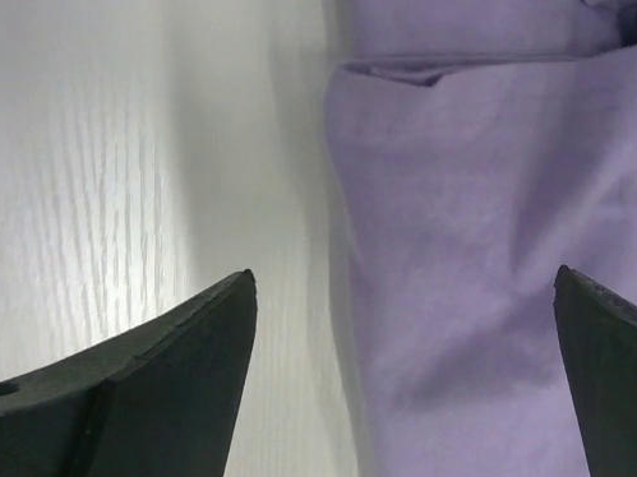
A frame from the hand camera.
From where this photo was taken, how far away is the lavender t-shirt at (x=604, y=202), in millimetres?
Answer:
215mm
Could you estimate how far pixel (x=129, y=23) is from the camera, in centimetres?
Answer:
18.2cm
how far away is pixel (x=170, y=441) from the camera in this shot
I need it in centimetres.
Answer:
10.3cm
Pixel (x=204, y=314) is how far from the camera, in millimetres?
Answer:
118mm
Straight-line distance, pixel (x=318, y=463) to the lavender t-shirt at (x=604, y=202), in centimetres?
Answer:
16.0cm
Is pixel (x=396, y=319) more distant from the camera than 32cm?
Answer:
no
